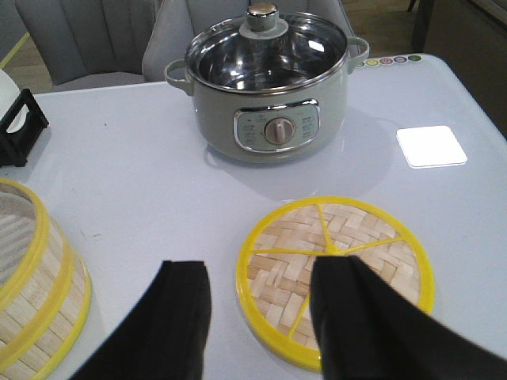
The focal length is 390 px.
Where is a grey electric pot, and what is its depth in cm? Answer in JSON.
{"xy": [256, 95], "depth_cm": 50.3}
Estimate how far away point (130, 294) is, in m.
0.471
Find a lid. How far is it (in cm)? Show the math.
Pixel: (230, 47)
Opposite edges: (188, 48), (346, 48)
Span in the image = 346 − 188 = 158 px
Physical span ≈ 23.5 cm
Depth = focal length × physical span ÷ span in the image = 390 × 23.5 ÷ 158 = 58.0 cm
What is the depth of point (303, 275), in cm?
42.9
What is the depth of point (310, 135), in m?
0.553
